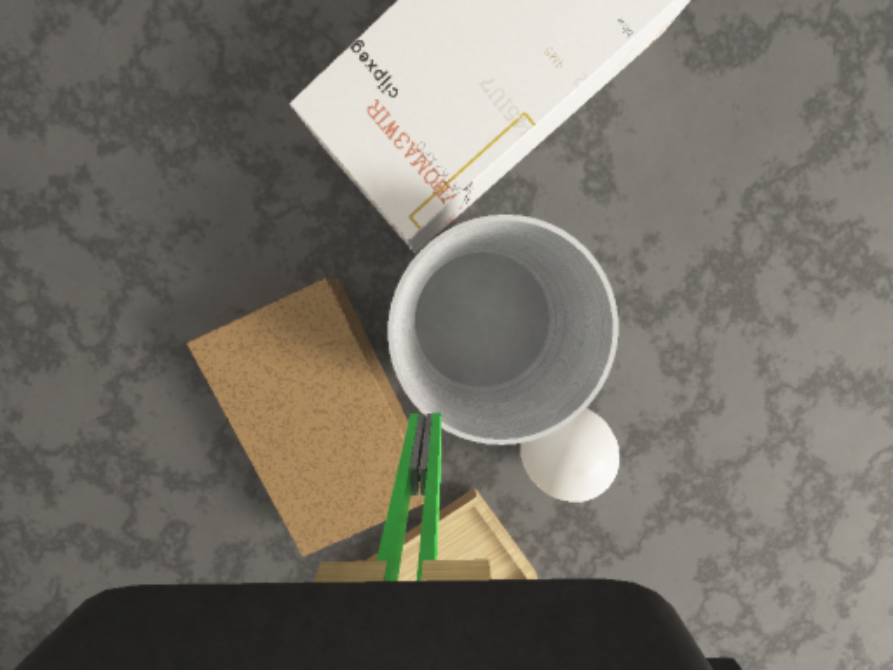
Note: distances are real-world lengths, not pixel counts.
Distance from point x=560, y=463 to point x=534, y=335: 9.5cm
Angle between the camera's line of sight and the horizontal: 84°
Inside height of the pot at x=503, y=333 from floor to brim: 9.3cm
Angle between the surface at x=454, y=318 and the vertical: 90°
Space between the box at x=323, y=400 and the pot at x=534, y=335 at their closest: 3.0cm
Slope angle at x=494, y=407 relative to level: 87°
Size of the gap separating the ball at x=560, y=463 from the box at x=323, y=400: 6.9cm
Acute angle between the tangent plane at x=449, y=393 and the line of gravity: 3°
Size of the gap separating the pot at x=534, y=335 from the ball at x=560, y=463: 1.9cm
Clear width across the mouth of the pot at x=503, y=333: 11.2cm
